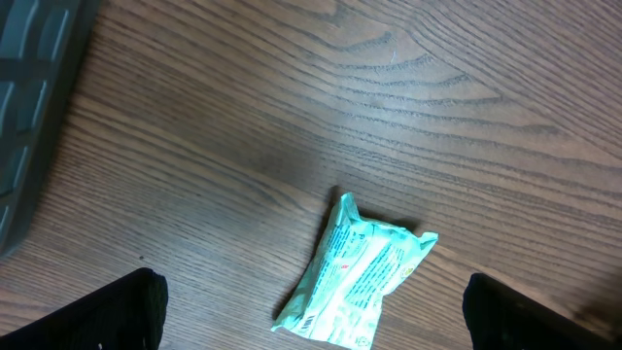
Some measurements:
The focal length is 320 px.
| end effector to the teal foil packet axial (metres) | 0.098 |
| side offset the teal foil packet (metres; positive means left) | -0.040 |
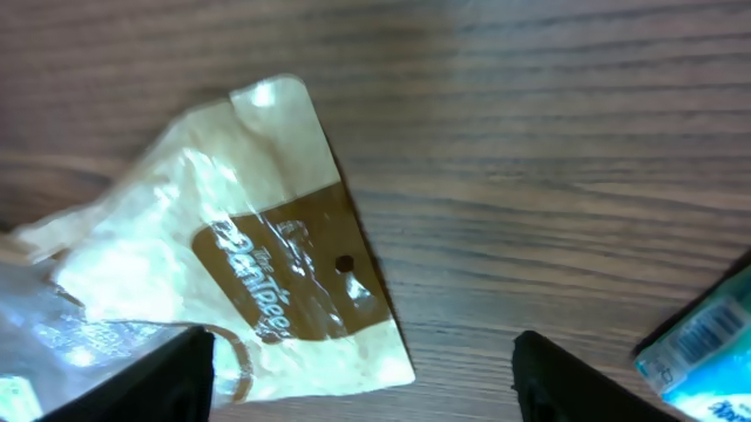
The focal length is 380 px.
| end effector to the label at pixel (272, 253) axial (metres) | 0.064 |
| side offset the label at pixel (272, 253) (metres; use signs: + is left) | 0.041 |
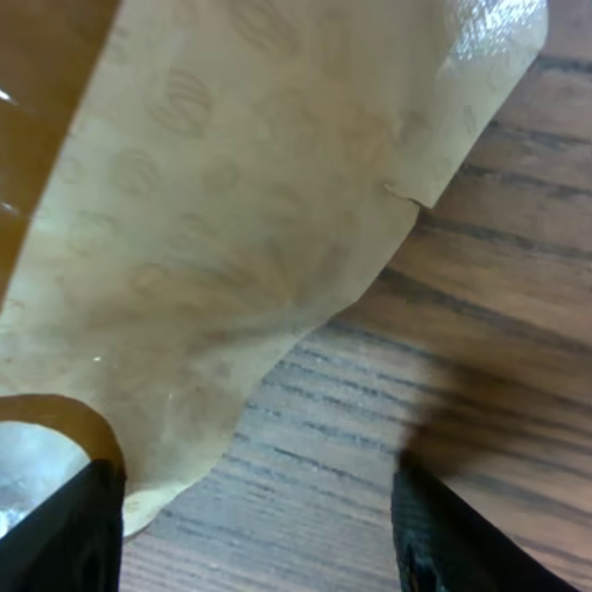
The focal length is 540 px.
| side offset the tan PanTree pouch (metres; positive means left) | 0.026 |
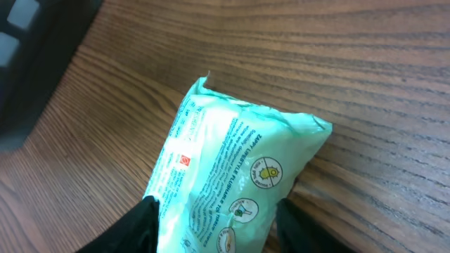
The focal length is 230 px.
| side offset the green packet (metres; count left as positive) | -0.007 |
